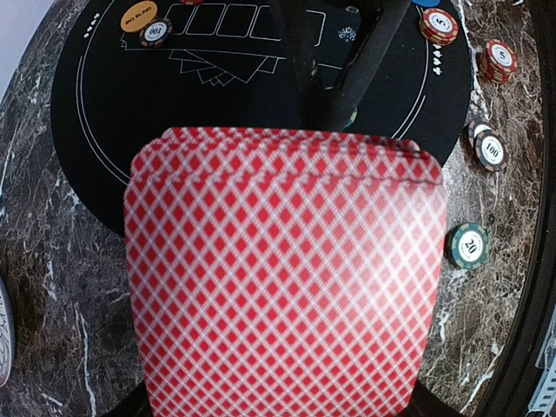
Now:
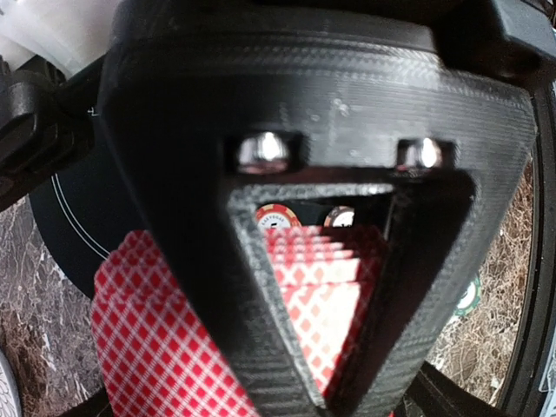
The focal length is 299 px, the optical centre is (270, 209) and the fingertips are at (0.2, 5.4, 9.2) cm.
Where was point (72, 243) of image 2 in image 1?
[91, 168]
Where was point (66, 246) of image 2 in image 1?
[84, 170]
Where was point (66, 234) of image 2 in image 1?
[86, 160]
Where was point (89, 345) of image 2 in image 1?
[94, 271]
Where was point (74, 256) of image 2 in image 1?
[92, 181]
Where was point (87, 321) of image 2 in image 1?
[96, 247]
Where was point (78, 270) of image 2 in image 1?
[94, 193]
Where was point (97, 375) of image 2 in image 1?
[99, 304]
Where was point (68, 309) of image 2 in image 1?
[77, 235]
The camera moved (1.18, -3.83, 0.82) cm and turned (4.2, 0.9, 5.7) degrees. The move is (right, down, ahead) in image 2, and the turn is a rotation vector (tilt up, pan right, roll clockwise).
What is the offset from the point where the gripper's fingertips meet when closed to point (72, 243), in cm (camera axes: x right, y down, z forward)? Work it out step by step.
Same point in image 1: (91, 168)
Lens distortion: too large to triangulate
Depth ≈ 25.4 cm
Right of the camera ≈ -19.9 cm
Down from the camera ≈ 3.4 cm
From the fingertips = (right, down, depth) - fingertips = (-19.9, 3.4, 25.4) - (0.2, 5.4, 9.2) = (-20.1, -2.0, 16.2) cm
Is that point where the fingertips would close? no
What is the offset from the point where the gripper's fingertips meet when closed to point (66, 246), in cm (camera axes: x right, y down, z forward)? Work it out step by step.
Same point in image 1: (84, 170)
Lens distortion: too large to triangulate
Depth ≈ 25.4 cm
Right of the camera ≈ -20.8 cm
Down from the camera ≈ 3.7 cm
From the fingertips = (right, down, depth) - fingertips = (-20.8, 3.7, 25.4) - (0.2, 5.4, 9.2) = (-21.0, -1.7, 16.2) cm
Is that point where the fingertips would close? no
